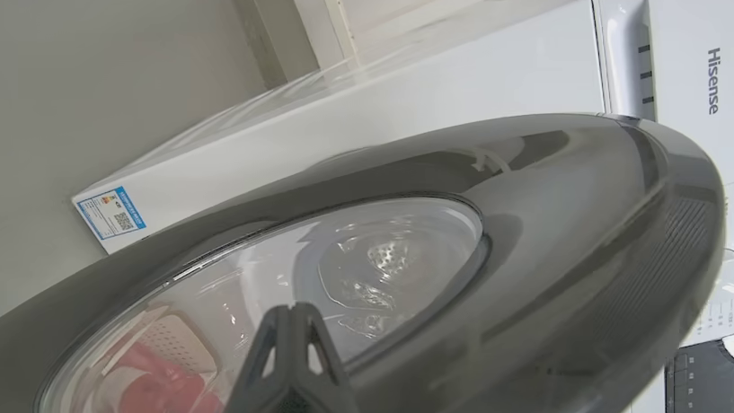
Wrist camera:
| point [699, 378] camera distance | 507 mm |
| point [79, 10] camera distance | 689 mm |
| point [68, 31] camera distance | 663 mm |
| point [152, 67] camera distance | 812 mm |
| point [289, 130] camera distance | 464 mm |
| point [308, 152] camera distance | 467 mm |
